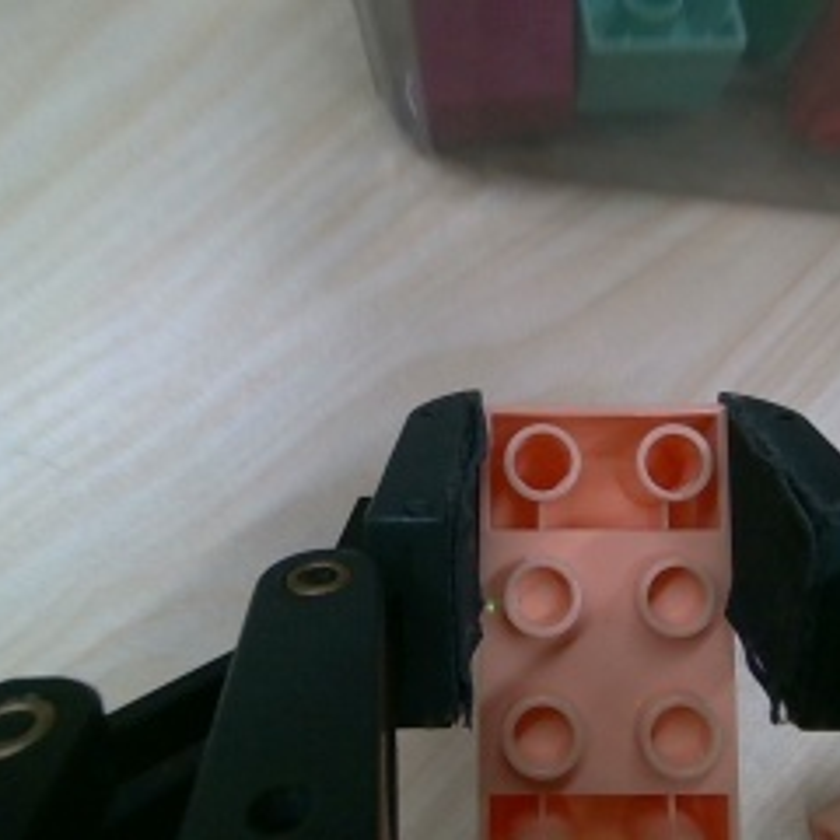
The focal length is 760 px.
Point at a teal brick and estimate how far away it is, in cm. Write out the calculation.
Position in the image: (663, 43)
Opposite edges: (582, 56), (736, 56)
Size in pixels = 736 - 582 = 154 px
Physical size ≈ 2.5 cm
Depth = focal length · physical size / size in pixels = 760 · 2.5 / 154 = 12.3 cm
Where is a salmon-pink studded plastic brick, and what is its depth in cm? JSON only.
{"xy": [603, 673], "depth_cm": 9.5}
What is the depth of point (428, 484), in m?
0.082
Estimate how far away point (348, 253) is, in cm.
15.7
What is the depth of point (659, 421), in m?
0.105
